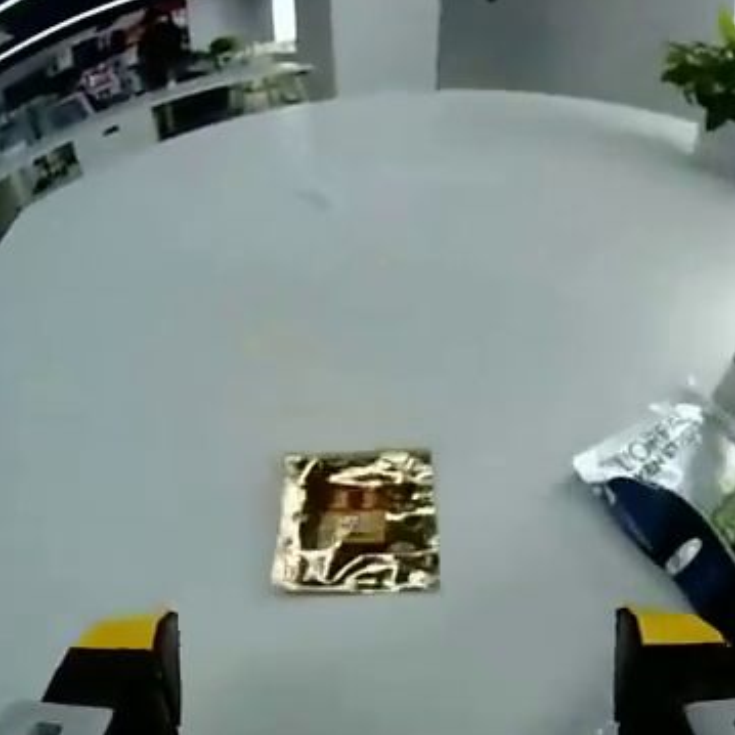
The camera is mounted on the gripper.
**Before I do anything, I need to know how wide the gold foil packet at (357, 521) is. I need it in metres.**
0.063 m

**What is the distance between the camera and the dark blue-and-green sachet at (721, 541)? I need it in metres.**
0.148 m

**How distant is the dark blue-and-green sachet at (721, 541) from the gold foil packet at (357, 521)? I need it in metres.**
0.166 m

